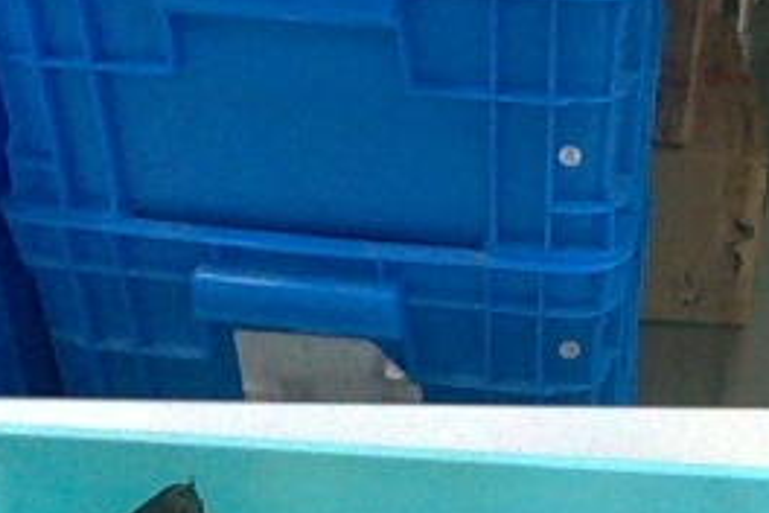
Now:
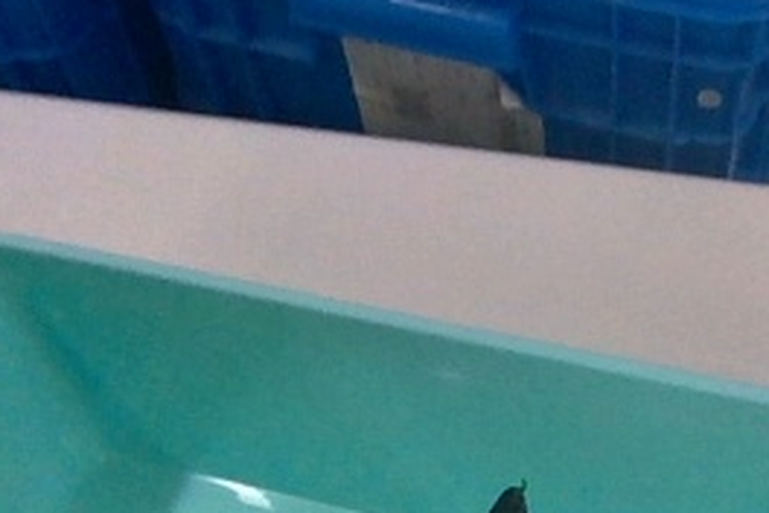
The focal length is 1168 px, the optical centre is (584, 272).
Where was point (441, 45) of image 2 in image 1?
[333, 323]
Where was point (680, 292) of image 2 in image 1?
hidden
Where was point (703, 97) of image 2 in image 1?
[564, 349]
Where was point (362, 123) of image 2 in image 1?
hidden
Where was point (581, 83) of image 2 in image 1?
[457, 348]
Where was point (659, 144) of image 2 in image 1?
[529, 399]
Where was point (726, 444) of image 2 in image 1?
out of view
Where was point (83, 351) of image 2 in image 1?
out of view
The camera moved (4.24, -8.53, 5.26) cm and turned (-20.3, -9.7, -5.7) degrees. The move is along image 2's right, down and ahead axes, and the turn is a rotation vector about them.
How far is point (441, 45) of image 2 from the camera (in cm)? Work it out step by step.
Same point in image 1: (333, 323)
Lens distortion: small
Corrected for the turn = (333, 323) rotated by (20.3, 9.7, 5.7) degrees = (546, -116)
Shift in y = -116 - 45 = -161 px
Pixels from centre = -116 - 272 = -388 px
Depth = (focal length · move down - pixels from centre · move ahead) / shift = (1168 · (-8.53) - (-388) · 5.26) / (-161) = (-9963.04 - (-2040.88)) / (-161) = -7922.16 / (-161) = 49.2 cm
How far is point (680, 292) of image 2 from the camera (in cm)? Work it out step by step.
Same point in image 1: hidden, so can't triangulate
Depth by eye ≈ 42.8 cm
